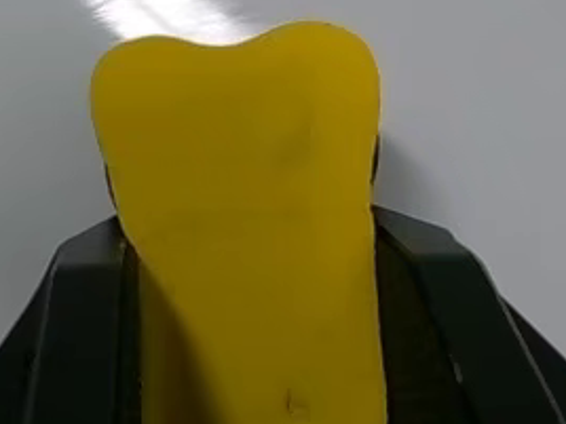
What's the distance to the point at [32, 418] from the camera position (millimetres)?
64 millimetres.
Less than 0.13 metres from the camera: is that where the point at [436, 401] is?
Yep.
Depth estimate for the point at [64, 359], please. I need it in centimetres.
6.8 centimetres.
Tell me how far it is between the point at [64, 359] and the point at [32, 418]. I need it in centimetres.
0.6 centimetres.
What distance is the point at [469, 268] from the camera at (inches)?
3.3 inches.
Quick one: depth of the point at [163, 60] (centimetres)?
9.3 centimetres.
